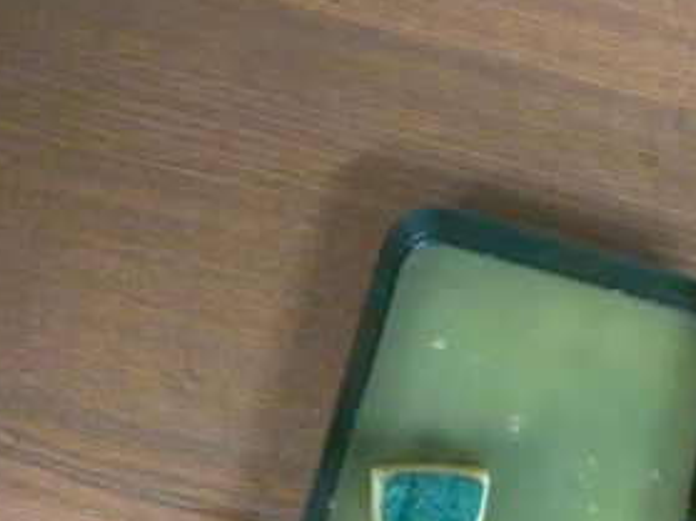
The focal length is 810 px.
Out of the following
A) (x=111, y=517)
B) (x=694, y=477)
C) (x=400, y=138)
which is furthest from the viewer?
(x=400, y=138)

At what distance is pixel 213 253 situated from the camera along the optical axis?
43.3 centimetres

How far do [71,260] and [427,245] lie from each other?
176mm

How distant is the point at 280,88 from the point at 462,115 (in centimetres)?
9.7

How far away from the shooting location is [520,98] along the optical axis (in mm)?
439

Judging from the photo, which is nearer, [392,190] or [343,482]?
[343,482]

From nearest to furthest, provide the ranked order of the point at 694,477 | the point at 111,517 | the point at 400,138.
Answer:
the point at 694,477 < the point at 111,517 < the point at 400,138

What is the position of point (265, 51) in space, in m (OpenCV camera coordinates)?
(-0.041, -0.111, 0.458)

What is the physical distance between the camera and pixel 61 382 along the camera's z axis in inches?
16.71

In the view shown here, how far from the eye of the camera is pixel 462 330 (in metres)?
0.407

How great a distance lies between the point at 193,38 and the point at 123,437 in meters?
0.210

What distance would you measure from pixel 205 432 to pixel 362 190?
5.68 inches

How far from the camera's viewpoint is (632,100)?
0.434m

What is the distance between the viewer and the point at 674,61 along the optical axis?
1.434 feet

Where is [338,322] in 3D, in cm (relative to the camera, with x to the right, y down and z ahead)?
(-0.3, 3.2, 41.9)

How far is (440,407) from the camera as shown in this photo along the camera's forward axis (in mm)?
400

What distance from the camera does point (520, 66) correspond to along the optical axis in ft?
1.457

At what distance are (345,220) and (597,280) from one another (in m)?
0.134

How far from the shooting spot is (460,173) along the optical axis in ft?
1.417

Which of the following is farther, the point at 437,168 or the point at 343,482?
the point at 437,168

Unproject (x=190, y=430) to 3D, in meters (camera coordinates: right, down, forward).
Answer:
(-0.074, 0.083, 0.413)

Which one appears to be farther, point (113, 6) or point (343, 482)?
point (113, 6)

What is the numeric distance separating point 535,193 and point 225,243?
161 mm
